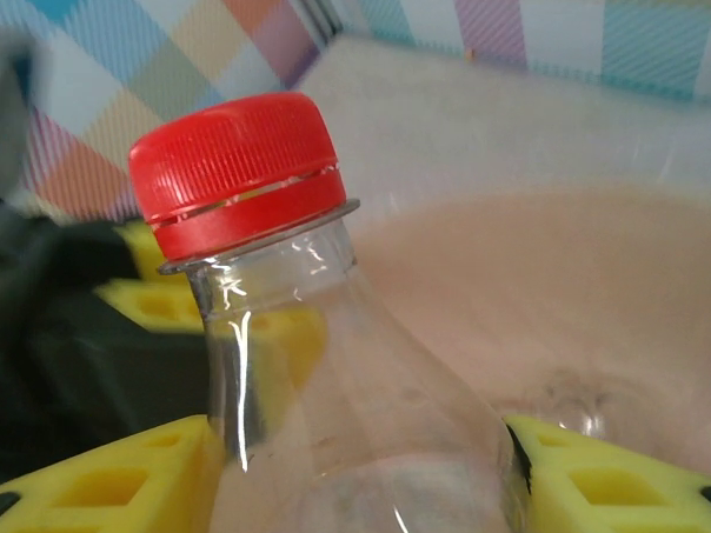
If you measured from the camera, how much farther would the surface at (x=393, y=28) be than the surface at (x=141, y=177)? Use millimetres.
583 millimeters.
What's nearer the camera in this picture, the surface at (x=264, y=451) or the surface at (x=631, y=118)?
The surface at (x=264, y=451).
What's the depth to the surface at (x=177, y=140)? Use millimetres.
68 millimeters.
